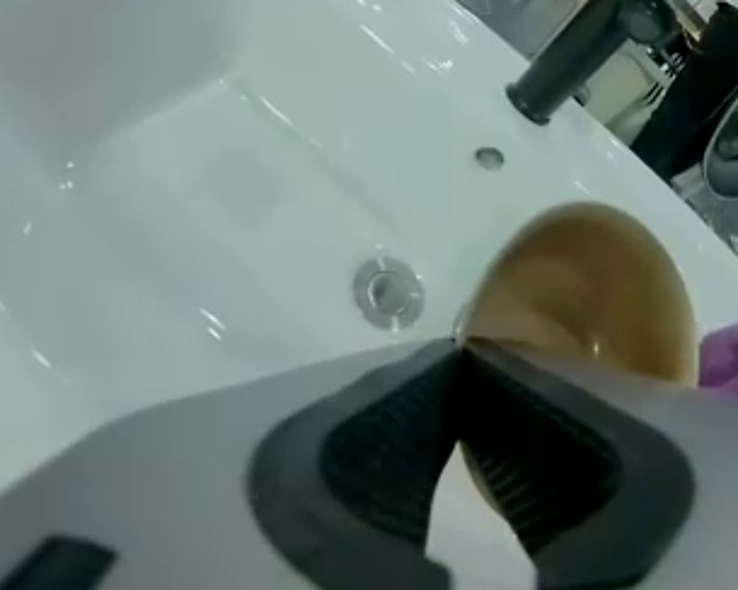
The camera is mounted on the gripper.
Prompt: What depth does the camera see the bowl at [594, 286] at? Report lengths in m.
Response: 0.133 m

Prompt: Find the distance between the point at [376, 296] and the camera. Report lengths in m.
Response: 0.226 m

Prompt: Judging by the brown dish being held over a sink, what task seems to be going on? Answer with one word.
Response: Washing

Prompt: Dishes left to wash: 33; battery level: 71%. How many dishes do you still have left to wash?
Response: 33 dishes

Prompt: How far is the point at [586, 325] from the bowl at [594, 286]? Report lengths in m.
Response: 0.017 m

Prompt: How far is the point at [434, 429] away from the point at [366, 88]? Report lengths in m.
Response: 0.192 m

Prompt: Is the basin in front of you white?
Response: Yes, the basin is white.

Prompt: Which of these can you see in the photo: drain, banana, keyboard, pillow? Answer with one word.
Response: Drain

